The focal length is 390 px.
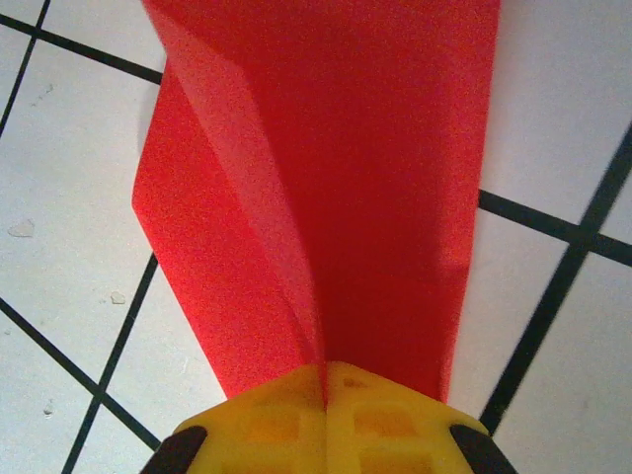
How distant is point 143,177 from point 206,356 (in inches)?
2.36

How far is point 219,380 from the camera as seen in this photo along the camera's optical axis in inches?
4.25

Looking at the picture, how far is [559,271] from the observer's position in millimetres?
80

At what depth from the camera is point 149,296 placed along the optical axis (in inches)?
4.73

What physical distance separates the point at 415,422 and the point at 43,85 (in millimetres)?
173

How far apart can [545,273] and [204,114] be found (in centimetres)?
9.8

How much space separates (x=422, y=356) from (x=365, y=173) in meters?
0.044

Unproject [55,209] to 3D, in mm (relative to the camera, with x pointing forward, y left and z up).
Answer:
(140, 94, 11)

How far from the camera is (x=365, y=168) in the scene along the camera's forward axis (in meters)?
0.092

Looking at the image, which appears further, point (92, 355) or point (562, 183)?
point (92, 355)

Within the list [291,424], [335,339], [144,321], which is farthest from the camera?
[144,321]

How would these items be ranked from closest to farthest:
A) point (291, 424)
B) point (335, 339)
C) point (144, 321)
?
1. point (291, 424)
2. point (335, 339)
3. point (144, 321)

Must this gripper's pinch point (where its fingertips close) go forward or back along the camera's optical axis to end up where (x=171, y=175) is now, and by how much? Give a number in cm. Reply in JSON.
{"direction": "forward", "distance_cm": 2.6}

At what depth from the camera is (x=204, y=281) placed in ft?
0.364

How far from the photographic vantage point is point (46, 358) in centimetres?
13.6

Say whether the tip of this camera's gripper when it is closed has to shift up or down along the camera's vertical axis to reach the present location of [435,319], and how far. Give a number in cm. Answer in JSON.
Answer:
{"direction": "up", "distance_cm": 1.7}

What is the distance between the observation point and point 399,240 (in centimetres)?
8.8

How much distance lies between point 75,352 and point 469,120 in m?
0.139

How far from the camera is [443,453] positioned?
55 mm

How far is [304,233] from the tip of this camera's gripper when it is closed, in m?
0.037

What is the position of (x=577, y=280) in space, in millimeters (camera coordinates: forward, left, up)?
(78, -53, -8)

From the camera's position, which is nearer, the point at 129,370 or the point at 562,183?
the point at 562,183

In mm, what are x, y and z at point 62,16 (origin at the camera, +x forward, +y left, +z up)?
(148, 97, 86)

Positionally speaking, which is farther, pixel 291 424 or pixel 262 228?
pixel 262 228

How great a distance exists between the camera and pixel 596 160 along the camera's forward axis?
0.079m

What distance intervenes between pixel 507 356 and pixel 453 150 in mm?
46

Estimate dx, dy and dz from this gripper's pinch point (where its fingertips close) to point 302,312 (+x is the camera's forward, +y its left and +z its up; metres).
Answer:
(0.005, 0.005, 0.017)
